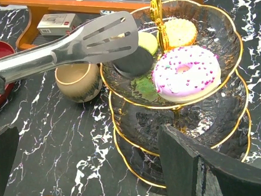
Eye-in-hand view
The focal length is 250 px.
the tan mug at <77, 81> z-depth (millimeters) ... 510
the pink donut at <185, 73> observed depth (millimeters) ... 257
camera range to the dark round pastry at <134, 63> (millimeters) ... 294
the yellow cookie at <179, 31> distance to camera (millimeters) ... 320
